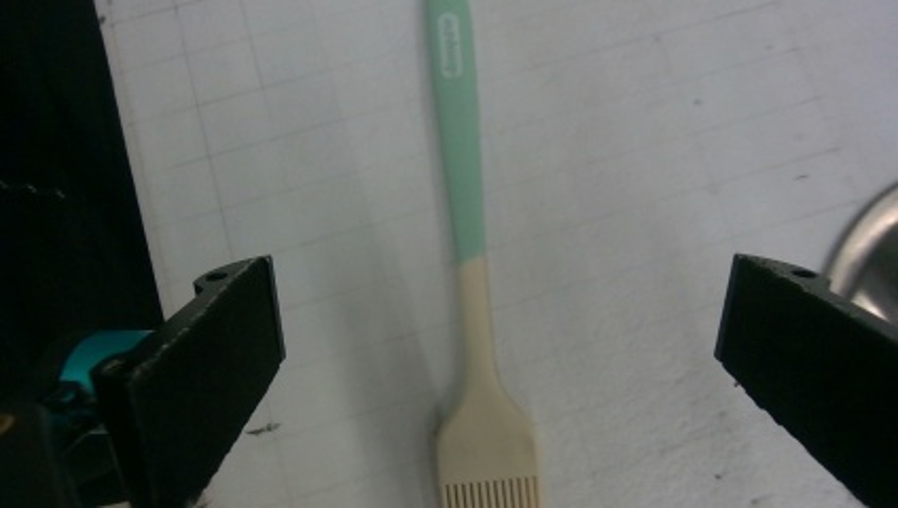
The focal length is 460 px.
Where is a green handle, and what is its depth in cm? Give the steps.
Pixel: (454, 73)
Edge pixels: (439, 132), (477, 129)
Size in pixels = sqrt((477 - 439)^2 + (132 - 129)^2) = 38 px
Real size: about 1.3 cm
Distance = focal length * real size / size in pixels = 460 * 1.3 / 38 = 15.7 cm
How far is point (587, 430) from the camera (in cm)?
15.0
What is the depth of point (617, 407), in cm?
15.1
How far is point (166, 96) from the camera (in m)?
0.162
